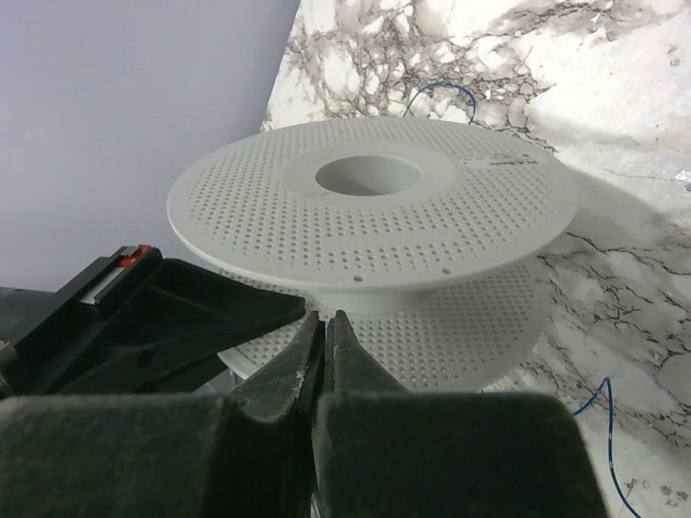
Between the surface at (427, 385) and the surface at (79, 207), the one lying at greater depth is the surface at (79, 207).
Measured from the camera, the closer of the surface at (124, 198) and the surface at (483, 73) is the surface at (483, 73).
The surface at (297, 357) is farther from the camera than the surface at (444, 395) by 6.4 centimeters.
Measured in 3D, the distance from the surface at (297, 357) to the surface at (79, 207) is 81.8 centimeters.
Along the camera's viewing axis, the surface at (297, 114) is 63.1 centimeters out.
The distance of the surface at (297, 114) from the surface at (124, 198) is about 38.2 centimeters.
